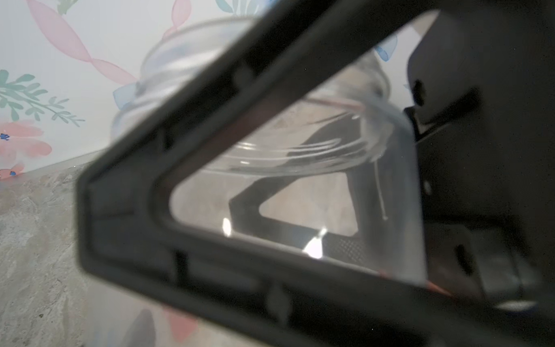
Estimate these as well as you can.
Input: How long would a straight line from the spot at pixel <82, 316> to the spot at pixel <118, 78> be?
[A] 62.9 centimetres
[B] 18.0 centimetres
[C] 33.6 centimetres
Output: C
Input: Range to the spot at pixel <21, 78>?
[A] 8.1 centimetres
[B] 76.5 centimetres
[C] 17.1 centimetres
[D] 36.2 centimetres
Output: D
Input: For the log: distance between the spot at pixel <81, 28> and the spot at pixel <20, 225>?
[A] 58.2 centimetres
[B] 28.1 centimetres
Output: B
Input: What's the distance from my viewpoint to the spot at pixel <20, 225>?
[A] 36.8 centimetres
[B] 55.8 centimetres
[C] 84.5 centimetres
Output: A
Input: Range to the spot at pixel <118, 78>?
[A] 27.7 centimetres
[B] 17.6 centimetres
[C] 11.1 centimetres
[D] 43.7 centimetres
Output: D
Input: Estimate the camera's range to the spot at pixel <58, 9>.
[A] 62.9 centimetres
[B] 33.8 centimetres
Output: B
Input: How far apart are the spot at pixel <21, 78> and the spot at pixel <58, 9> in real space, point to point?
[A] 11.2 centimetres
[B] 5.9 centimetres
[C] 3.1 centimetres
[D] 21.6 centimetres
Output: A
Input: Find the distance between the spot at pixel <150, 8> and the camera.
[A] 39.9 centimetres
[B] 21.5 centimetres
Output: A
